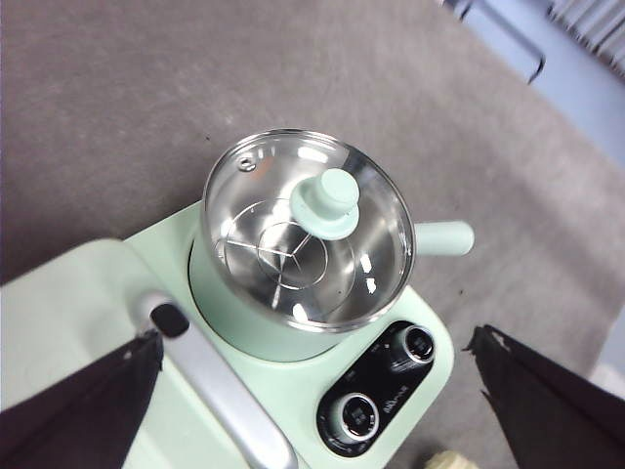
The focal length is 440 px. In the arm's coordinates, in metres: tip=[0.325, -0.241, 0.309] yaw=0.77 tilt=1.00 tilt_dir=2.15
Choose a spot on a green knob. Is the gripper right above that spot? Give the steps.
Green knob: pixel (326, 202)
Going straight down, the gripper lands at: (238, 447)
Gap right in the picture ~ 0.031 m
Gap up in the picture ~ 0.129 m
Picture right, in the arm's axes = (cos(yaw), sin(yaw)) = (cos(0.77), sin(0.77)) = (0.718, 0.696)
Picture up, in the arm's axes = (-sin(yaw), cos(yaw)) = (-0.696, 0.718)
Move = gap right * picture right + gap up * picture up = 0.031 * (0.718, 0.696) + 0.129 * (-0.696, 0.718) = (-0.068, 0.114) m
Goal = tip + move = (0.325, -0.241) + (-0.068, 0.114) = (0.257, -0.127) m
Length of the move = sqrt((-0.068)**2 + 0.114**2) = 0.133 m
Lined up (within 0.02 m)? 0.133 >= 0.02, so no
